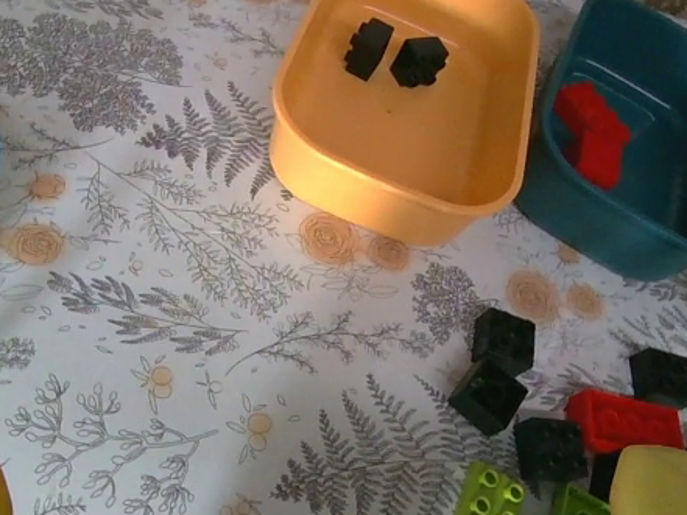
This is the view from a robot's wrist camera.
gripper lateral delta to the teal tub at (605, 238)	Right by 8 inches
lateral correction for the orange tub at (371, 192)	Right
the orange tub at (371, 192) approach depth from the jaw tips	10 inches
jaw tips to the teal tub at (605, 238) forward along the gripper's pointing direction	12 inches
